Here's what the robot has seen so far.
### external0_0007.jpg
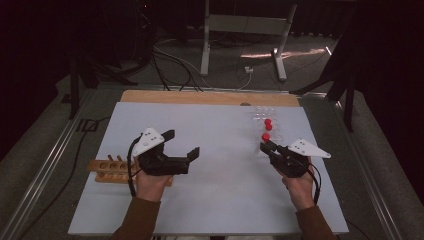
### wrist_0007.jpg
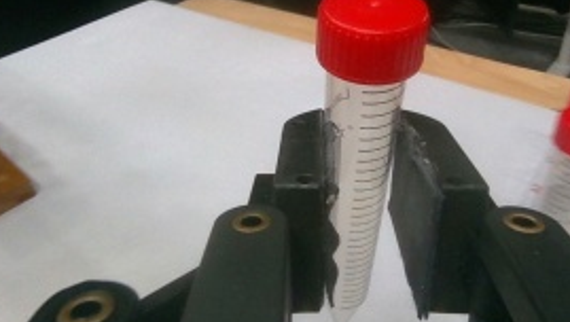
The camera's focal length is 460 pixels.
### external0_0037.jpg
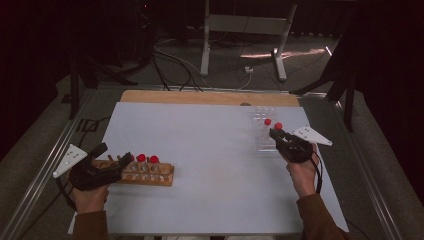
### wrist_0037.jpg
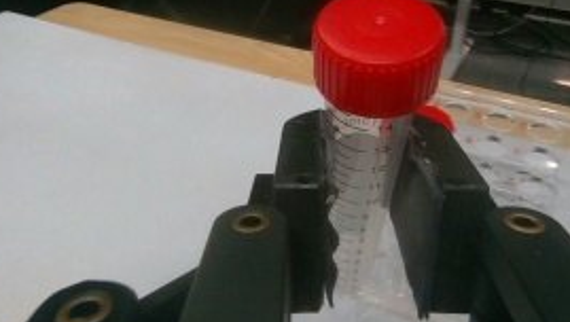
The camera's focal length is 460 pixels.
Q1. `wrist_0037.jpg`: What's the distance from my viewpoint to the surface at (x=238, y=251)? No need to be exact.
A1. ~64 mm

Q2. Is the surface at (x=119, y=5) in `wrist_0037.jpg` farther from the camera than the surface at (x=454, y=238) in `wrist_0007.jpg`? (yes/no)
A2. Yes

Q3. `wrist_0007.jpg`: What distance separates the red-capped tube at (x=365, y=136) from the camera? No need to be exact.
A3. ~79 mm

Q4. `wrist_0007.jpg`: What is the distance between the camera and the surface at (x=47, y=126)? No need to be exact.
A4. ~417 mm

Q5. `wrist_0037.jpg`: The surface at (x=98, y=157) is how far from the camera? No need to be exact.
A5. ~357 mm

